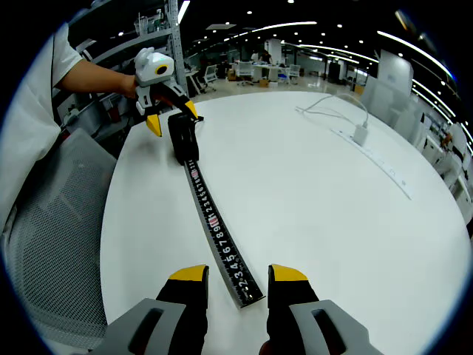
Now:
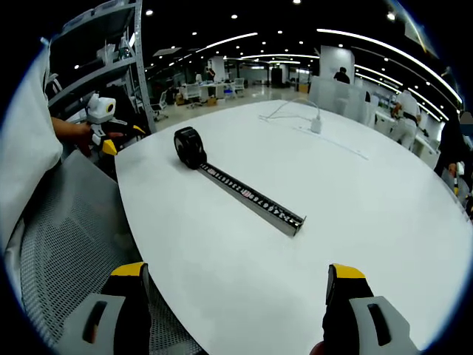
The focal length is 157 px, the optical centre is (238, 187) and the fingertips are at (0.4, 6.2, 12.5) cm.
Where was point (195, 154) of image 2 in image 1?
[185, 148]
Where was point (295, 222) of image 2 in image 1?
[250, 292]
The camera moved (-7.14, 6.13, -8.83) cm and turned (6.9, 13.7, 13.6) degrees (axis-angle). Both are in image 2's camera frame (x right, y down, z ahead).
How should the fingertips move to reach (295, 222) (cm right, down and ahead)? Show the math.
Match in image 1: (250, 292)
Lens distortion: too large to triangulate
Estimated depth ≈ 20.1 cm
Right of the camera ≈ 7.9 cm
Down from the camera ≈ 4.7 cm
From the fingertips = (right, down, depth) - fingertips = (7.9, 4.7, 20.1) - (0.4, 6.2, 12.5) = (7.5, -1.5, 7.6) cm
Is that point where the fingertips would close? no
